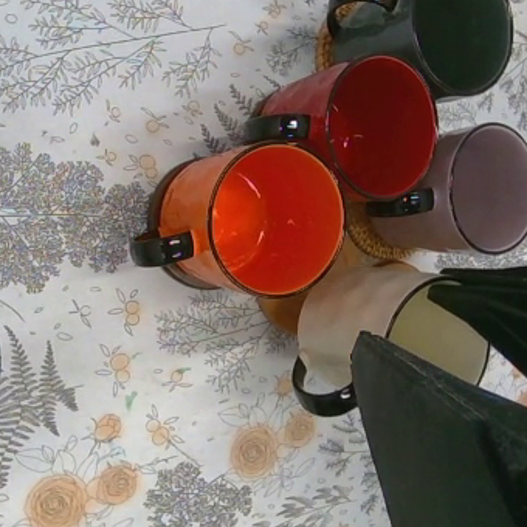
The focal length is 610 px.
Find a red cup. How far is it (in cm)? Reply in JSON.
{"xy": [360, 115], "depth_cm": 42.6}
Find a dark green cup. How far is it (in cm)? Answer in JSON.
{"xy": [444, 19], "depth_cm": 39.9}
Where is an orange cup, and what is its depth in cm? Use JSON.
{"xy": [250, 219], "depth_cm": 41.7}
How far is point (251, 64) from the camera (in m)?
0.430
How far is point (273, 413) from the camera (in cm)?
45.3
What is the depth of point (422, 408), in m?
0.107
